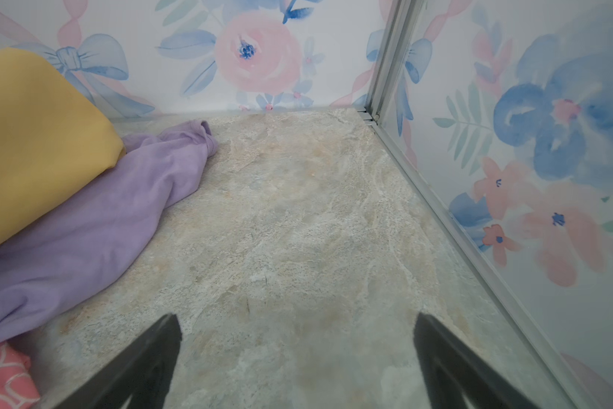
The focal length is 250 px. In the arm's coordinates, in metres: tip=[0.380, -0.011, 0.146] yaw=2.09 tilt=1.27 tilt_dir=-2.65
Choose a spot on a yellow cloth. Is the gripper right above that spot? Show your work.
Yellow cloth: at (39, 141)
Spot straight below the gripper: (282, 396)
Gap right in the picture ≈ -0.211 m
Gap up in the picture ≈ 0.145 m
Picture right, in the arm's axes = (cos(yaw), sin(yaw)) = (cos(2.09), sin(2.09)) = (-0.496, 0.868)
Picture up, in the arm's axes = (-sin(yaw), cos(yaw)) = (-0.868, -0.496)
Move = gap right × picture right + gap up × picture up = -0.211 × (-0.496, 0.868) + 0.145 × (-0.868, -0.496) = (-0.021, -0.255) m
New position = tip + move = (0.380, -0.011) + (-0.021, -0.255) = (0.359, -0.266) m
Length of the move = √((-0.021)² + (-0.255)²) = 0.256 m
Lined up (within 0.02 m)? 0.256 ≥ 0.02, so no
